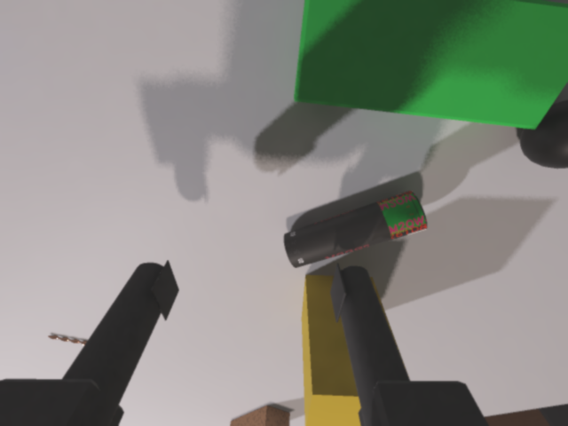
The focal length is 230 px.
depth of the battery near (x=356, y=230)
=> About 0.115 meters
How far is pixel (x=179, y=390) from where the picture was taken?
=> About 0.280 meters
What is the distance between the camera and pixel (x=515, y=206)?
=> About 0.126 meters
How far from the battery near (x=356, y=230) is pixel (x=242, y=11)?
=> About 0.101 meters
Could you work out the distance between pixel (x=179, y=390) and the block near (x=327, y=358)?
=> About 0.262 meters
